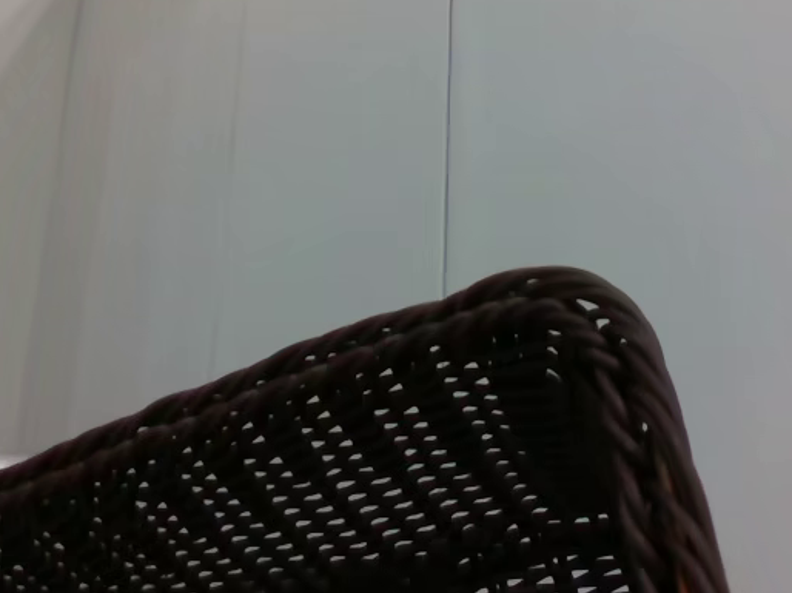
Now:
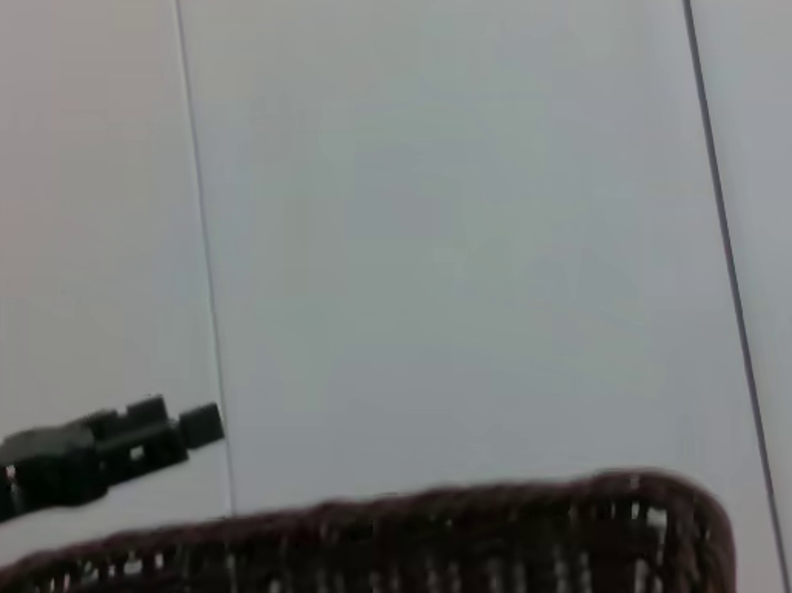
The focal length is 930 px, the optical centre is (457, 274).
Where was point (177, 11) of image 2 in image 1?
[450, 196]
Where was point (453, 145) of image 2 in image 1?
[707, 348]
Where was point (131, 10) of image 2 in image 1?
[407, 190]
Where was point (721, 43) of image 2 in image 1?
out of view
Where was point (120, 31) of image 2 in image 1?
[394, 207]
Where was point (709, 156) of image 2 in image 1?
out of view
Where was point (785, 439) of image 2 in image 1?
out of view
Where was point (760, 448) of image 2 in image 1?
out of view
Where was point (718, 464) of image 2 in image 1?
out of view
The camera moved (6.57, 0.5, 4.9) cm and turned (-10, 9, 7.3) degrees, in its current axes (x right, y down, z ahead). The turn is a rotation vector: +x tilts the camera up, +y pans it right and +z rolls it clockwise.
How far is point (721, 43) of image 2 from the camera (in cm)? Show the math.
In image 1: out of view, so can't triangulate
Depth ≈ 48.5 cm
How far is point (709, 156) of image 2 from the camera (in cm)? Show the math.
In image 1: out of view, so can't triangulate
Depth ≈ 48.7 cm
